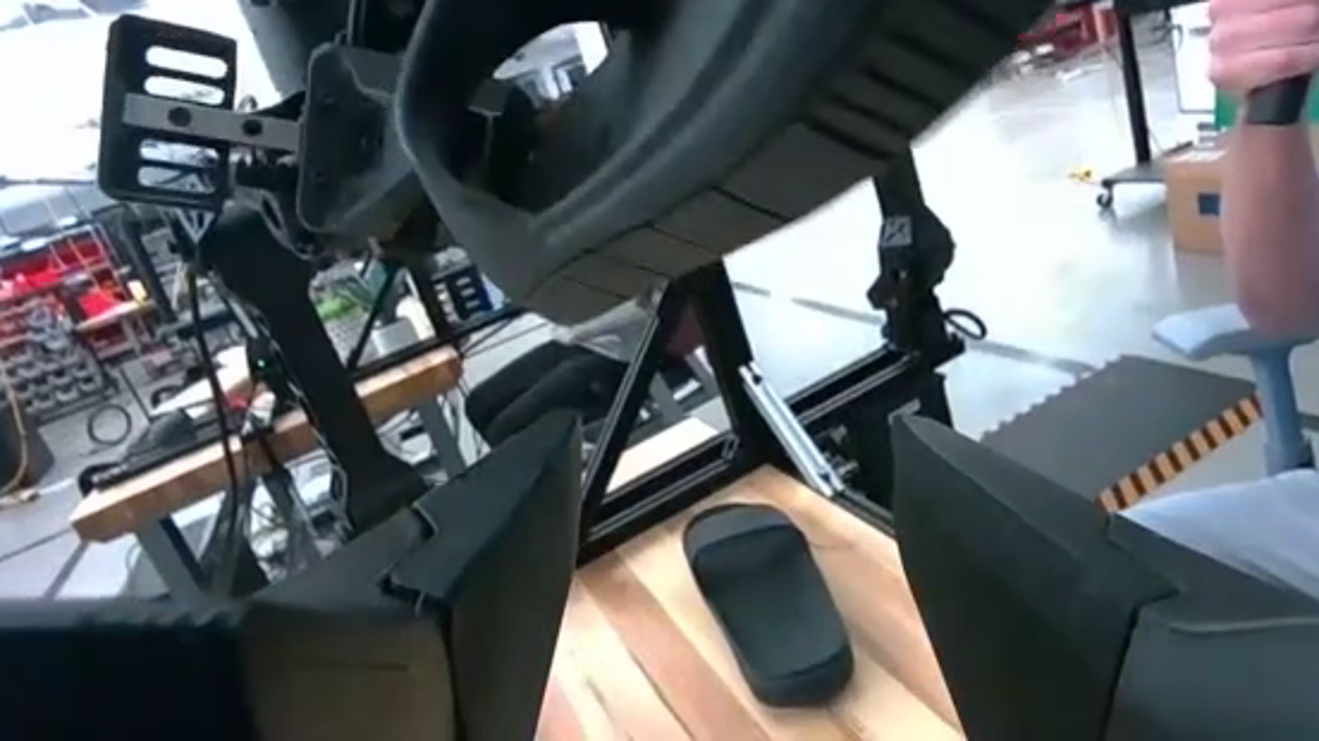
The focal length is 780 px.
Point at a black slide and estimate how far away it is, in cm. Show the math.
Position in the image: (756, 572)
Edges: (724, 627), (823, 578)
Size in pixels = sqrt((823 - 724)^2 + (627 - 578)^2) = 110 px
Real size ≈ 8.3 cm
Depth = focal length * real size / size in pixels = 780 * 8.3 / 110 = 58.9 cm
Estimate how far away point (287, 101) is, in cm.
25.2
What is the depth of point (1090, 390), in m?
2.296
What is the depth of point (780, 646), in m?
0.534
